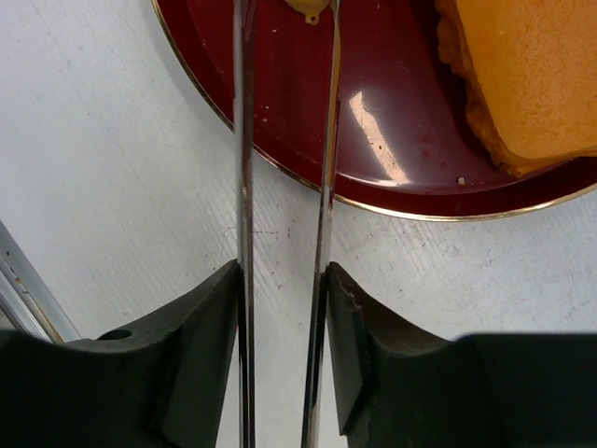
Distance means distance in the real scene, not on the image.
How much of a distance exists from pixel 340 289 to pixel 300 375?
0.473ft

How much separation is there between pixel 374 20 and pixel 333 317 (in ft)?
0.51

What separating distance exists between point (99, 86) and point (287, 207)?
0.420ft

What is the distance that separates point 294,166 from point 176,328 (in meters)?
0.13

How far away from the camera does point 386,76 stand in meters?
0.19

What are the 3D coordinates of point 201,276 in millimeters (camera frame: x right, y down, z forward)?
(-60, 29, 225)

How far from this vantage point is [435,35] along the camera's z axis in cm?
18.4

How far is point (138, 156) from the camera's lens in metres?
0.21

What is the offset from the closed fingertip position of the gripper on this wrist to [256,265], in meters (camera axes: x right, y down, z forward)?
(-0.020, 0.005, 0.072)

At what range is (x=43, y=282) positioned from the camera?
0.780ft

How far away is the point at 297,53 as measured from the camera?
0.630ft

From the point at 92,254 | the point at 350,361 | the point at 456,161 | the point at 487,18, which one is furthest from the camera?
the point at 92,254

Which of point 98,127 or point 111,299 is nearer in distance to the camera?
point 98,127

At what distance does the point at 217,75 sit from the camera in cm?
19.3

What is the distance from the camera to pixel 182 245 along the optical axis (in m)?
0.22

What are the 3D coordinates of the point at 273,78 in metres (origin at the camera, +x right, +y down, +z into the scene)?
(-0.013, -0.081, 0.195)

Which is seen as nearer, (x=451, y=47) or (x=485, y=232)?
(x=451, y=47)

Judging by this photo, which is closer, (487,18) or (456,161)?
(487,18)

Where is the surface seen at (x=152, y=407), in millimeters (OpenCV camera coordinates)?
(-25, 30, 61)

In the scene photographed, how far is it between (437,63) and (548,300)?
0.15m

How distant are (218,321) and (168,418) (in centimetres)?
3.7

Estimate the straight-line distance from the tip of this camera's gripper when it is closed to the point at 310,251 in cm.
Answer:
6.9

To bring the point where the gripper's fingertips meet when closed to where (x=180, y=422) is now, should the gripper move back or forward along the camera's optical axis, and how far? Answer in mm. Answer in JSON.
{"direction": "back", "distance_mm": 76}

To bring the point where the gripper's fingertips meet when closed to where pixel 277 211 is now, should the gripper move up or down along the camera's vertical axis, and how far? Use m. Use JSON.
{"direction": "up", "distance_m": 0.027}

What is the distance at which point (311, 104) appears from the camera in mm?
196

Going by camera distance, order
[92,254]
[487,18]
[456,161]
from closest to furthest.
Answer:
[487,18]
[456,161]
[92,254]

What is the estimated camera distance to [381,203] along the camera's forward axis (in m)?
0.19
